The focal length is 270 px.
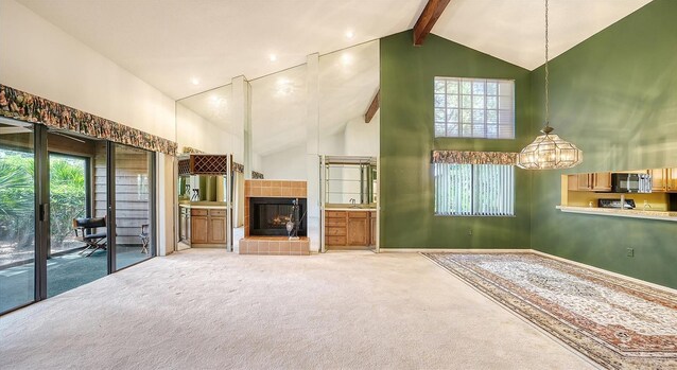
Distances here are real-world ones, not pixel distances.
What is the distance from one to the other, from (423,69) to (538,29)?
2.05 m

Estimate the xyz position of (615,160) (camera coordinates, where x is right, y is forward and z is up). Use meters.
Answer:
(4.36, 4.32, 0.39)

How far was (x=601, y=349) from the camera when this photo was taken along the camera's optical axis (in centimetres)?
223

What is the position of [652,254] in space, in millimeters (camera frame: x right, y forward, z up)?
(4351, 3817, -970)

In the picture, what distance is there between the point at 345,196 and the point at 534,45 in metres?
5.89

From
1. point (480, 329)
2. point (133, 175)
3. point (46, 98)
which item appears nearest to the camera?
point (480, 329)

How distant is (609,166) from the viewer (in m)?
4.41

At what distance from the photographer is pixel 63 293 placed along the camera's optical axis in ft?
11.1

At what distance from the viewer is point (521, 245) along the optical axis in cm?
596

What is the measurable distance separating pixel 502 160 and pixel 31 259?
7580mm

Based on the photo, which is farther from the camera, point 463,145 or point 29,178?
point 463,145

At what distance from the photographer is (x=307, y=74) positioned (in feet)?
19.3

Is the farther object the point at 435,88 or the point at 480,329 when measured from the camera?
the point at 435,88

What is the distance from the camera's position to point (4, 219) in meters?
2.96

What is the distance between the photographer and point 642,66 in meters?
4.00

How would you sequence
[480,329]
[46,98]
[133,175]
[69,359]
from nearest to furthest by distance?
1. [69,359]
2. [480,329]
3. [46,98]
4. [133,175]

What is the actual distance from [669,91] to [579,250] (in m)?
2.68

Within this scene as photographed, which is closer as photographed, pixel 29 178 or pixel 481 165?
pixel 29 178

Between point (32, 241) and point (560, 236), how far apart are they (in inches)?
314

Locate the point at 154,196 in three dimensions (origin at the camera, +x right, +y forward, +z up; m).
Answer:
(-3.54, 5.28, -0.22)

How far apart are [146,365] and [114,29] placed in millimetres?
3811

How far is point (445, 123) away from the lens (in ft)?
19.8

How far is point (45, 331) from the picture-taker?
2.47 m
